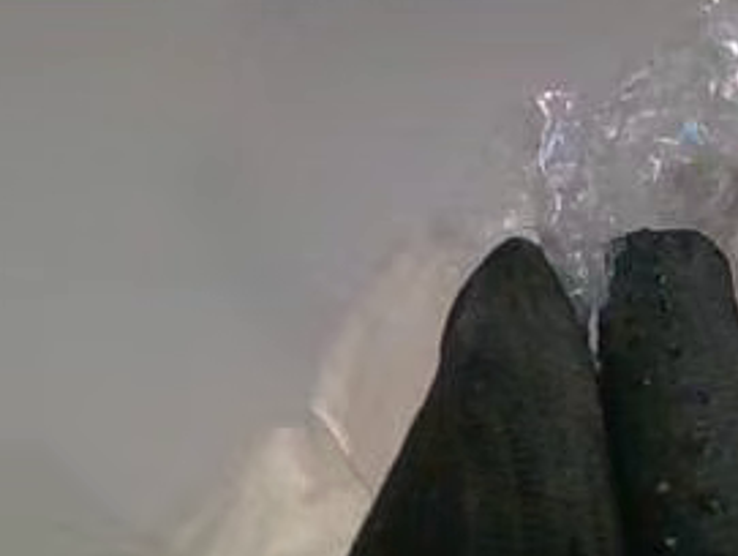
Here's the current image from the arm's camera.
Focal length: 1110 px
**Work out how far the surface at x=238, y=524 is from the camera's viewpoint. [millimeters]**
About 247 mm.

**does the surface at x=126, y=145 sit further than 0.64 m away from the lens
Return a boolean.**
false

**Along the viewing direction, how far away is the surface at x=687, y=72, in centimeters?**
It's about 12.2 cm away.

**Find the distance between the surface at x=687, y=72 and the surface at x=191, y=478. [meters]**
0.173 m or so.

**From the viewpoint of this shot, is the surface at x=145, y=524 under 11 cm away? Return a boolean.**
false

